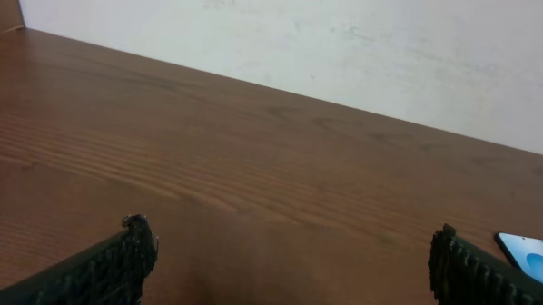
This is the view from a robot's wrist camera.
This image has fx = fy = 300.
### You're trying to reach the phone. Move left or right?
Right, I think.

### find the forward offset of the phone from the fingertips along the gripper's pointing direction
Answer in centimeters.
18.8 cm or so.

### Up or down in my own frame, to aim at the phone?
Needs to go down.

